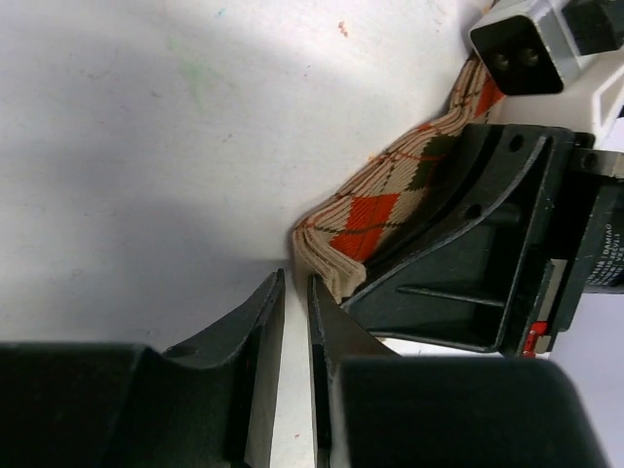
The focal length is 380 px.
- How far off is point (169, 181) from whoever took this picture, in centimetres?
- 11.9 cm.
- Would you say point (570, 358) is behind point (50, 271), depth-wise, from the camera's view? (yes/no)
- Yes.
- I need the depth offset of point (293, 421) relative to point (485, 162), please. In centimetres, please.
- 3.0 cm.
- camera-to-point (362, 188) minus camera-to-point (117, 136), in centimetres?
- 6.5 cm.
